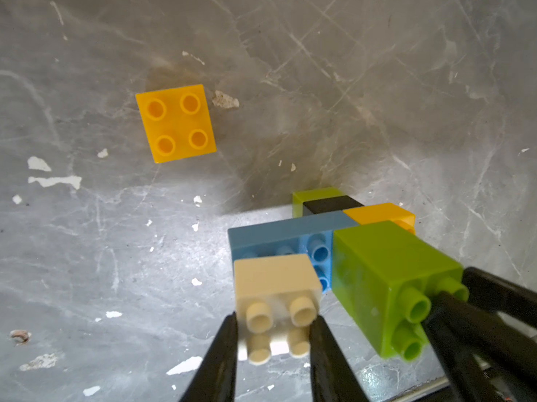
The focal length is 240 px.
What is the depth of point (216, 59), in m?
0.13
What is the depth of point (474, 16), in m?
0.17
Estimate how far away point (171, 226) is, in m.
0.15
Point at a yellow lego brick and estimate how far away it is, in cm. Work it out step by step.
Position in the image: (174, 111)
Edges: (144, 129), (209, 116)
Size in the image = sqrt((209 - 144)**2 + (129 - 116)**2) = 66 px
Real size ~ 3.1 cm
Distance from the camera = focal length * real size / size in the image = 240 * 3.1 / 66 = 11.3 cm
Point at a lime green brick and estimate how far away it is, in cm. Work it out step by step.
Position in the image: (390, 271)
Edges: (353, 319), (422, 240)
Size in the image = sqrt((422 - 353)**2 + (319 - 240)**2) = 105 px
Real size ~ 4.1 cm
Distance from the camera = focal length * real size / size in the image = 240 * 4.1 / 105 = 9.4 cm
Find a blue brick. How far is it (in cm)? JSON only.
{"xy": [302, 235], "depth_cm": 11.4}
